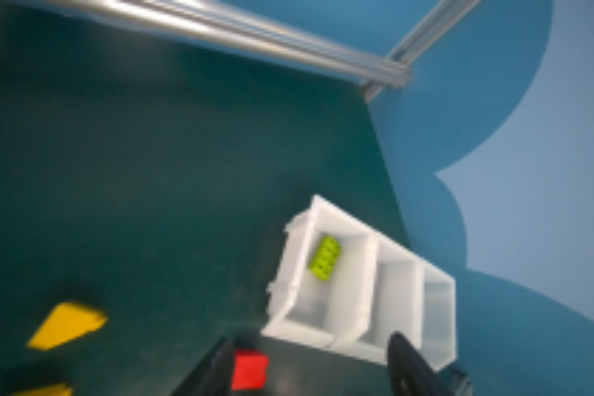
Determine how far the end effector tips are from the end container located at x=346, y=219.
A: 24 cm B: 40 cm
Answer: A: 24 cm
